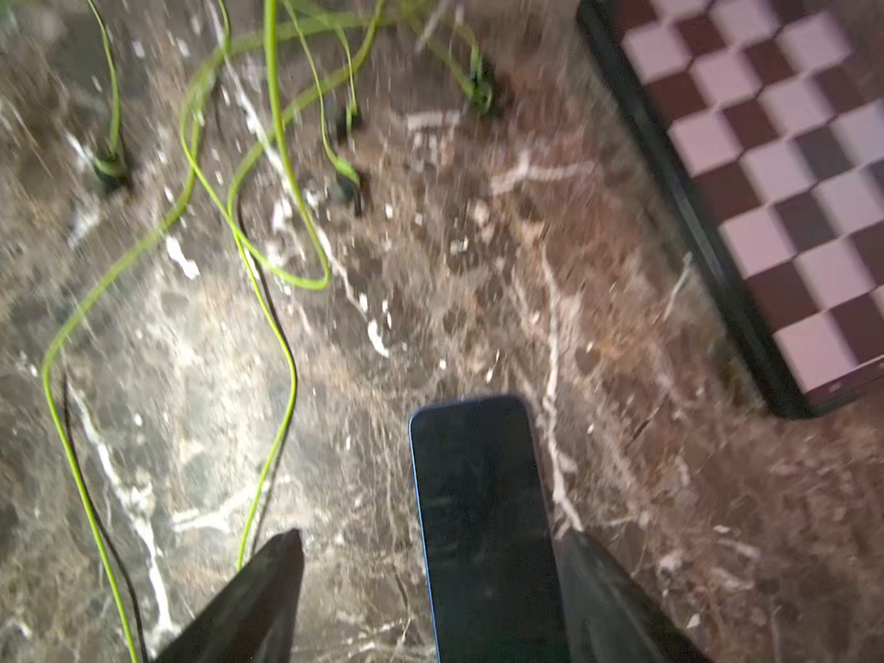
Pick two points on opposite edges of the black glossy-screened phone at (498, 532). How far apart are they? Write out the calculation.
True size ≈ 7.1 cm
Endpoints: (424, 543), (549, 526)
Size in pixels = sqrt((549 - 424)^2 + (543 - 526)^2) = 126 px
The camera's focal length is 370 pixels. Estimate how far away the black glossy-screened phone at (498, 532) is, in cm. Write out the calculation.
Distance = focal length * true size / size in pixels = 370 * 7.1 / 126 = 20.8 cm
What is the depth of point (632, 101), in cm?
23.5
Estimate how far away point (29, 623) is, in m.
0.201
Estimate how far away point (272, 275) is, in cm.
23.5
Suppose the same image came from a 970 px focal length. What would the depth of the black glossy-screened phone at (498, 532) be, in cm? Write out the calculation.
Distance = focal length * true size / size in pixels = 970 * 7.1 / 126 = 54.7 cm
